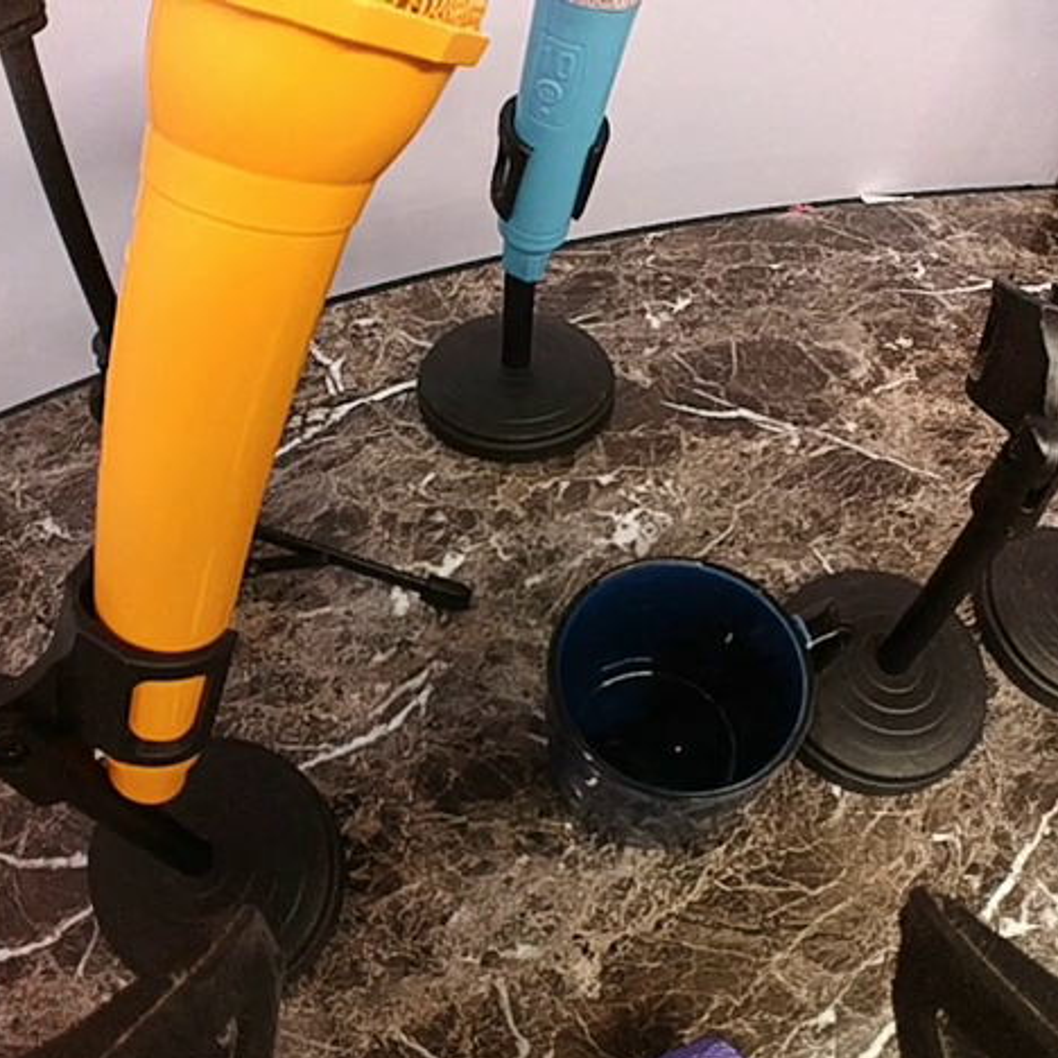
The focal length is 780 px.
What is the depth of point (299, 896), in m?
0.26
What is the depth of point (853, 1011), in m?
0.25
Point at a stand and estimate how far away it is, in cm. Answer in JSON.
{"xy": [900, 695], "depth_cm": 31.4}
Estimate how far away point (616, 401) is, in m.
0.44
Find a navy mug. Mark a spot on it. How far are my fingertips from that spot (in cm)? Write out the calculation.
Where the fingertips would meet: at (587, 957), depth ≈ 9.2 cm
Navy mug: at (681, 672), depth ≈ 31.2 cm
Forward = object depth - fingertip depth = 31.2 - 9.2 = 22.0 cm
Right of the fingertips ≈ 4.4 cm
Down from the fingertips ≈ -0.3 cm
Total distance = √(forward² + right² + down²) = √(22.0² + 4.4² + (-0.3)²) = 22.4 cm
